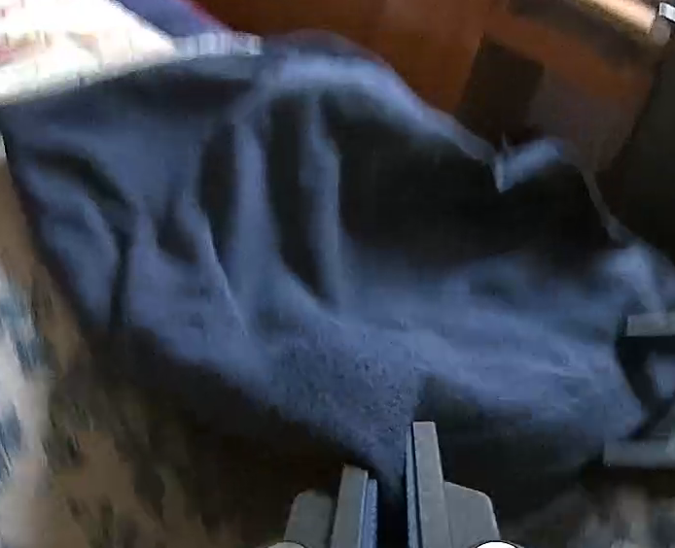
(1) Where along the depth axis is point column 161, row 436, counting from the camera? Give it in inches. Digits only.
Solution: 7.9
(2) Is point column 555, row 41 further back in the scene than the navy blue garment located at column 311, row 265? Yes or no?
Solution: Yes
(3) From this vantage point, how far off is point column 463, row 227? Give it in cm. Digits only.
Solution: 28.0
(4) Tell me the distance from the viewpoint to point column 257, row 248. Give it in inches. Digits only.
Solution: 9.6
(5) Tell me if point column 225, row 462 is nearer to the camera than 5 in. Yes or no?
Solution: No
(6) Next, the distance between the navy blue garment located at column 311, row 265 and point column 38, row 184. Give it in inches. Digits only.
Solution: 5.4
